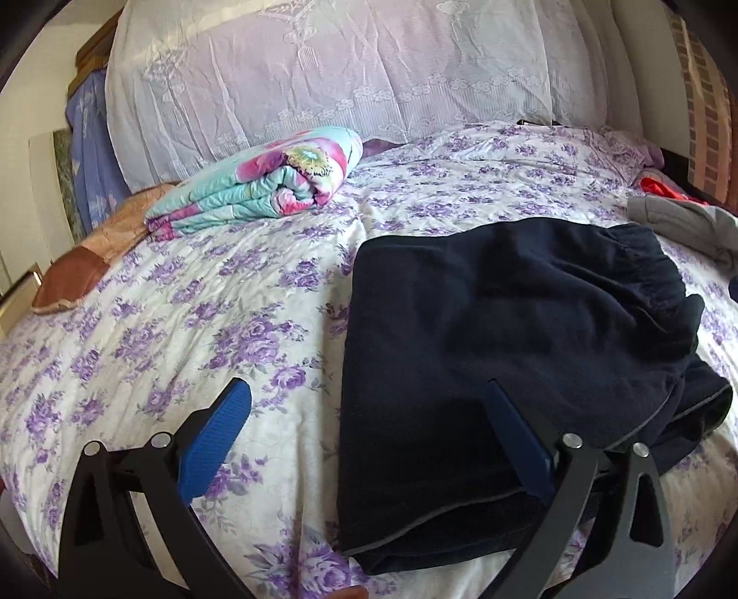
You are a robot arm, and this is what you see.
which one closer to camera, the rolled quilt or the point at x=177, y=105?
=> The rolled quilt
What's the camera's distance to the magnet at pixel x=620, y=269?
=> Not in view
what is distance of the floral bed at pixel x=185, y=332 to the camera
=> Around 21.9 cm
